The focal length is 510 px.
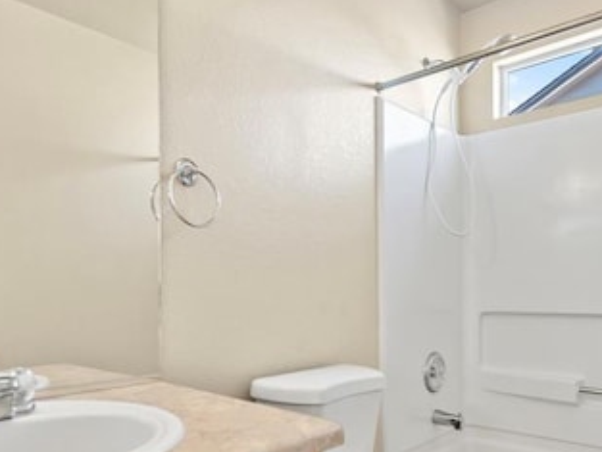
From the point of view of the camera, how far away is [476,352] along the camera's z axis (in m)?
2.38

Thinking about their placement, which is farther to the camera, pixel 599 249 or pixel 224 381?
pixel 599 249

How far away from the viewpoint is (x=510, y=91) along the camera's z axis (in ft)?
8.54

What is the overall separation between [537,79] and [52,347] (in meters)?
2.42

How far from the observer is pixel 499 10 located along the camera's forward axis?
2.59 meters

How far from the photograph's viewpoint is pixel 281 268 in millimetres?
1622

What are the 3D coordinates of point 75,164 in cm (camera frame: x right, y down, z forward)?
(-50, -13, 117)

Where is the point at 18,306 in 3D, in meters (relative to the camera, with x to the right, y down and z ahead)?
(-0.57, 0.17, 1.02)

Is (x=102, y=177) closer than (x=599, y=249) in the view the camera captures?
Yes

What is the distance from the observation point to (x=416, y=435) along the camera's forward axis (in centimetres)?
198

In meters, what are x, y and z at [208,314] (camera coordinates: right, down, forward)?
(-0.26, 0.25, 1.40)

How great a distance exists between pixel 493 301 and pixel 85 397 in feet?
6.33

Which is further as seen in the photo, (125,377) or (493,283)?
(493,283)

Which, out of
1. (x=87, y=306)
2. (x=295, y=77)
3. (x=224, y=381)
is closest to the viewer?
(x=87, y=306)

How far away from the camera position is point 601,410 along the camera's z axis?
6.58 ft

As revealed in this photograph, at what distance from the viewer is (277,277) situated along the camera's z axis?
1.61m

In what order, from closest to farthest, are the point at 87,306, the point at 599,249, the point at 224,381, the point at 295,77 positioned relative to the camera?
the point at 87,306, the point at 224,381, the point at 295,77, the point at 599,249

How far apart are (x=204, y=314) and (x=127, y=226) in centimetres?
32

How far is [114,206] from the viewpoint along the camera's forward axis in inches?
48.0

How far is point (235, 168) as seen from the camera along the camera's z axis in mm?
1524

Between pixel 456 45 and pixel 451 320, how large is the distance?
138 centimetres

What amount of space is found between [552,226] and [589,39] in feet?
2.82

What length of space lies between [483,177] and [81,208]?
75.4 inches
